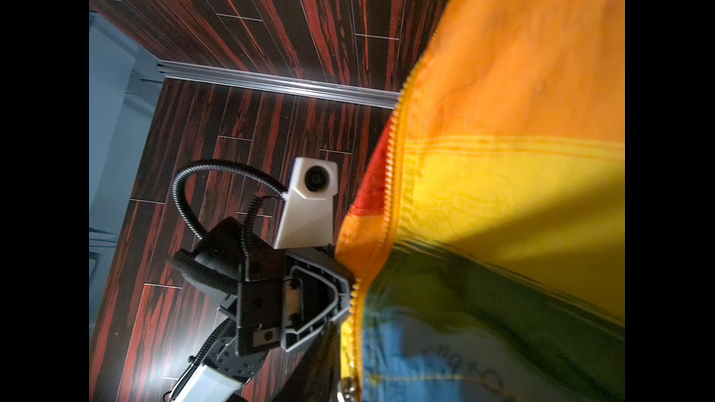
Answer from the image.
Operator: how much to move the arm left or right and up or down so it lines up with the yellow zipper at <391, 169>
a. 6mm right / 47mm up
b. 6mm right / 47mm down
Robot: a
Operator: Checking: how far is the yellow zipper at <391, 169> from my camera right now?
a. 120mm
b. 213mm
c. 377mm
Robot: a
